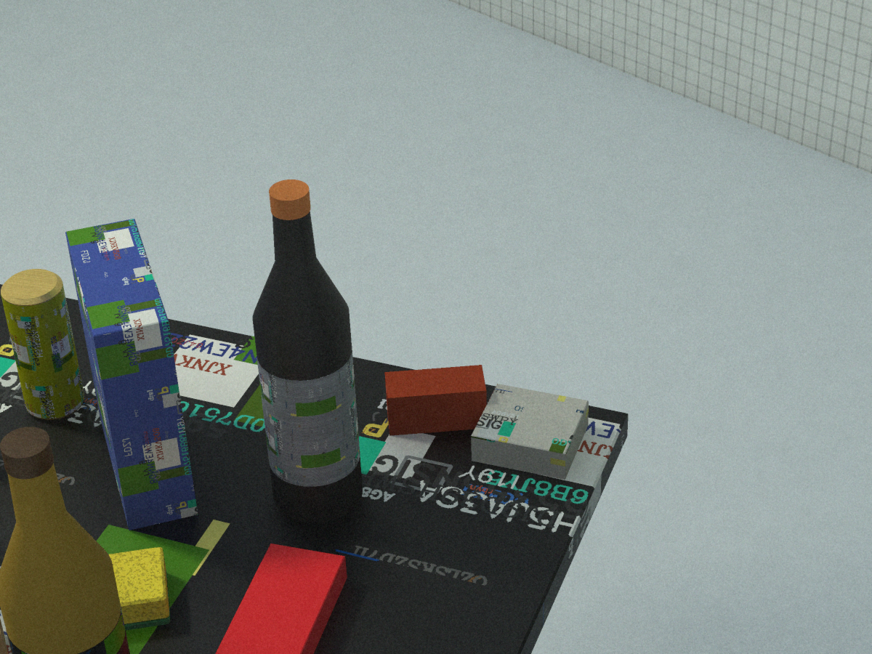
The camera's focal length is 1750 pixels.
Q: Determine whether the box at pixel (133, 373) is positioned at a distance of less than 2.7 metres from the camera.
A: yep
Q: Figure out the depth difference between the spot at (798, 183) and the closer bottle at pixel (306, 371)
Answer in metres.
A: The extra depth of the spot at (798, 183) over the bottle at pixel (306, 371) is 2.21 metres.
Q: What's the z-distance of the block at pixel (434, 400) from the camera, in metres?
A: The distance from the camera to the block at pixel (434, 400) is 1.52 metres.
